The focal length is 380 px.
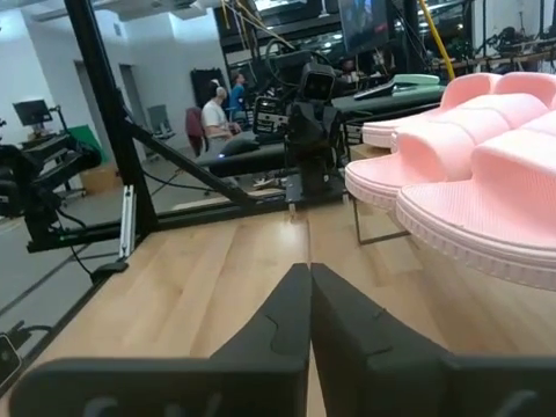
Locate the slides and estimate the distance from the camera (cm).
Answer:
[513,162], 17.4 cm

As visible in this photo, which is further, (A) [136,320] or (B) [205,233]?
(B) [205,233]

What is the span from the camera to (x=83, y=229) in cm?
85.4

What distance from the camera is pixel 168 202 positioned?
2.926 ft

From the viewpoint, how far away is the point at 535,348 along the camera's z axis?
30.9 cm

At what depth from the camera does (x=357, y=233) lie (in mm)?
592

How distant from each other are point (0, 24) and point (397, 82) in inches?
209.16

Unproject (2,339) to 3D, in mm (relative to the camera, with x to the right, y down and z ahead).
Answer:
(-295, 141, 397)

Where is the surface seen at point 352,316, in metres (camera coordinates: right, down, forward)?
(0.014, 0.021, 0.072)

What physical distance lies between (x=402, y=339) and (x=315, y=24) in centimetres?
547.2

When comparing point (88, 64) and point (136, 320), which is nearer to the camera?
point (136, 320)

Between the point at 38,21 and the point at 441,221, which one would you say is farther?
the point at 38,21

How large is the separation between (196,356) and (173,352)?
0.03 metres

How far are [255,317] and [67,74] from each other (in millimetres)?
6161

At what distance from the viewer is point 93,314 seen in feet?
1.69

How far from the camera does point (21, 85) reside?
4.64m

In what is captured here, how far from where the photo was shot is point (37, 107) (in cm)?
437.2

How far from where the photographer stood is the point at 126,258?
690 mm
